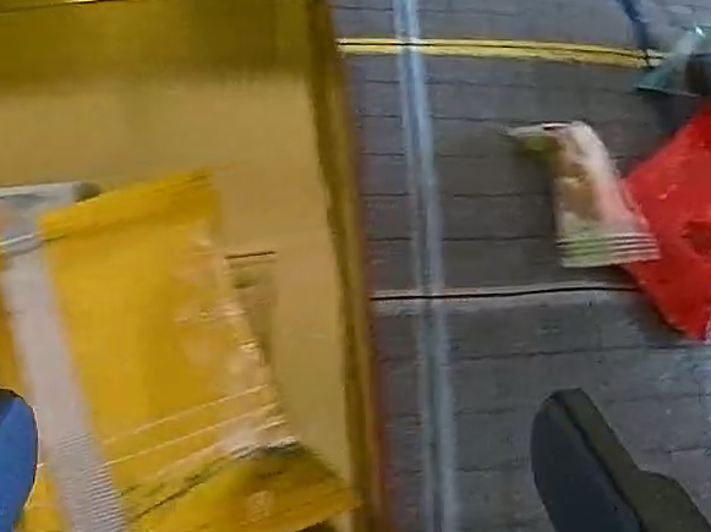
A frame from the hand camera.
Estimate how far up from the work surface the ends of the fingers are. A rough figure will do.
74 mm
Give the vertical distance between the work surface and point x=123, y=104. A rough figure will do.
0 mm
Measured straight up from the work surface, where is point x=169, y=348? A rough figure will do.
42 mm
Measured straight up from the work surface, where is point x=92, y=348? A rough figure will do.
43 mm
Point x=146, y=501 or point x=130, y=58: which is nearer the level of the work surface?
point x=130, y=58
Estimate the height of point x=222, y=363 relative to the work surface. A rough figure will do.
41 mm
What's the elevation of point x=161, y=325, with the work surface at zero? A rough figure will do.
42 mm
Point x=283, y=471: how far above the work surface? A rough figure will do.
37 mm
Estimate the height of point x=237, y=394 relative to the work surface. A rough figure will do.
40 mm
